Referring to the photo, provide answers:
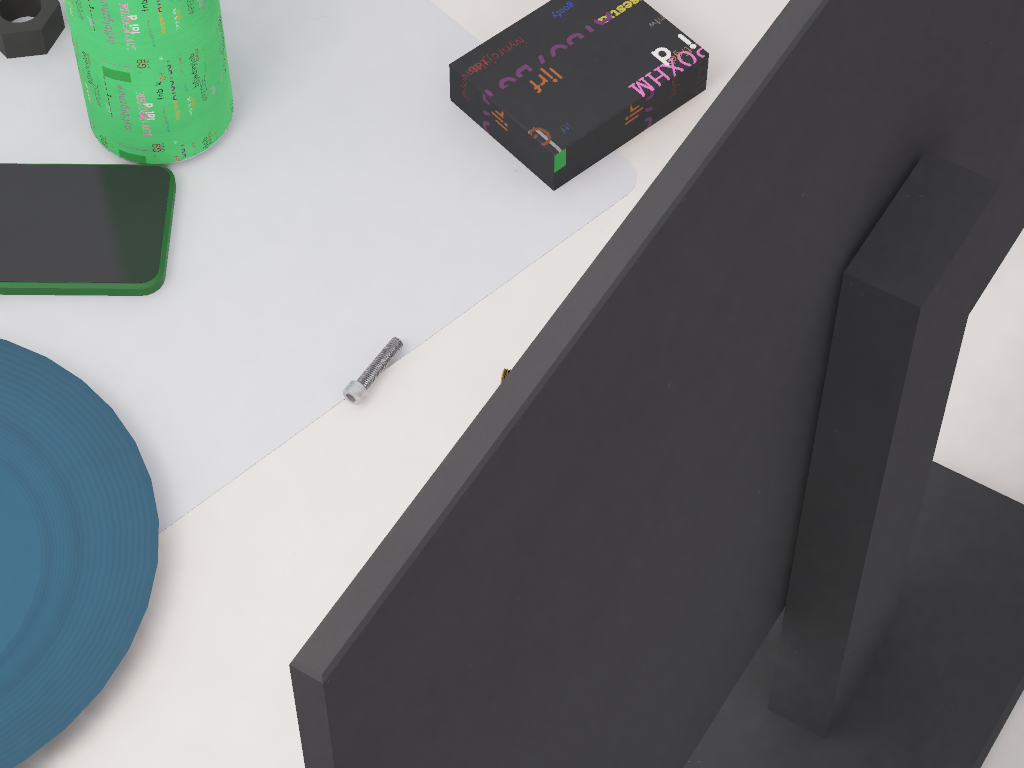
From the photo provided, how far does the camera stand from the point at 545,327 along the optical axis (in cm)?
52.3

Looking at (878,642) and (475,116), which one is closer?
(878,642)

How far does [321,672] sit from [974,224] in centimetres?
32.5

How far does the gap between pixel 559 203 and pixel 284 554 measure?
0.215m

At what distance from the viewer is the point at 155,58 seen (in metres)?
1.048

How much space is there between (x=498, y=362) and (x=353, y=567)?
117mm

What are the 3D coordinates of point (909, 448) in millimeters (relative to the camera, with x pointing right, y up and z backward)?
(130, -21, -803)

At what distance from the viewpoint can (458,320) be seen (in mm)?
1058

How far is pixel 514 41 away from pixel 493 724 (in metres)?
0.571

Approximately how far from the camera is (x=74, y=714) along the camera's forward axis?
0.929 m

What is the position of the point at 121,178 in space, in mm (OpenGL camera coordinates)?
(-174, 92, -1094)

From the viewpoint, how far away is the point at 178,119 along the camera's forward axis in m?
1.083

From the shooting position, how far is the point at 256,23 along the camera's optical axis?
116.0 centimetres

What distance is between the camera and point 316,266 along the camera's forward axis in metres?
1.075

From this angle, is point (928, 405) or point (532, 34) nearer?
point (928, 405)

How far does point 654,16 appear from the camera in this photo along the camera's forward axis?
44.36 inches

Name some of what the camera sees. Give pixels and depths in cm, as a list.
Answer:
- box (577, 82): 110.3 cm
